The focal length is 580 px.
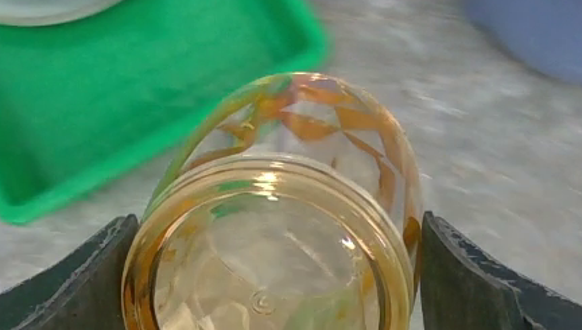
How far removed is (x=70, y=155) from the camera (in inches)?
16.95

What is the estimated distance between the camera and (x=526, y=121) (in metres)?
0.458

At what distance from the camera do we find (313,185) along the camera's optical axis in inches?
4.78

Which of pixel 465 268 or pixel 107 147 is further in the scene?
pixel 107 147

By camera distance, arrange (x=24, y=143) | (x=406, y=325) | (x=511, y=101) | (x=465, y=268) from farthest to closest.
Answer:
1. (x=511, y=101)
2. (x=24, y=143)
3. (x=406, y=325)
4. (x=465, y=268)

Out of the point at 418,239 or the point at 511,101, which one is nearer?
the point at 418,239

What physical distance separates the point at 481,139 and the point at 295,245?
362mm

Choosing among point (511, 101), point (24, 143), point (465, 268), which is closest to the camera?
point (465, 268)

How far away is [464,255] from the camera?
0.377ft

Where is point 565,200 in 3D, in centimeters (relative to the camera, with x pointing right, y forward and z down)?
(21.1, 44.5, 2.7)

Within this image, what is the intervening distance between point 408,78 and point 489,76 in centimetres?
6.6

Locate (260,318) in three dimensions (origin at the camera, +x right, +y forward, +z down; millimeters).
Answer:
(-7, 127, 33)

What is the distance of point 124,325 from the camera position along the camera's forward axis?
4.80 inches

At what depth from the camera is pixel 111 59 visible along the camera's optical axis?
450mm

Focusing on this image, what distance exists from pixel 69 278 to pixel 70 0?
389mm

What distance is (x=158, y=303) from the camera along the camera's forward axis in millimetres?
125

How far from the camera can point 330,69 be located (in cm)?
46.0

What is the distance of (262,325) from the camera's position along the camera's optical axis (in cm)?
12.7

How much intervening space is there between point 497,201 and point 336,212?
1.160 ft

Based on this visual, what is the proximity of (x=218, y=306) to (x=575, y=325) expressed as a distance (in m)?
0.072

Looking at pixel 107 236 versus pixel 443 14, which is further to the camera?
pixel 443 14

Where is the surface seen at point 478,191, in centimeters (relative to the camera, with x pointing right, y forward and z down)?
(14.3, 44.3, 2.1)
